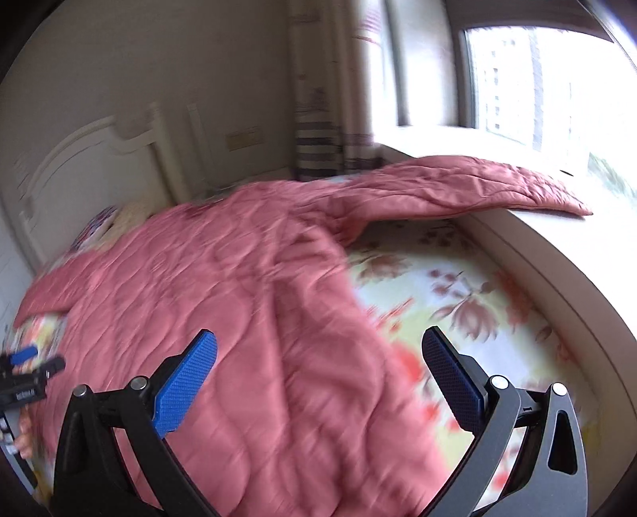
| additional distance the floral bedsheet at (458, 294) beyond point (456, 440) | 102 mm |
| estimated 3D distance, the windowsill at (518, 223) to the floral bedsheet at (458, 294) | 96 mm |
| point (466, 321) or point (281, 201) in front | point (466, 321) |
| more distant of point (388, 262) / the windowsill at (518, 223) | point (388, 262) |
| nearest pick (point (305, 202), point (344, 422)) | point (344, 422) |
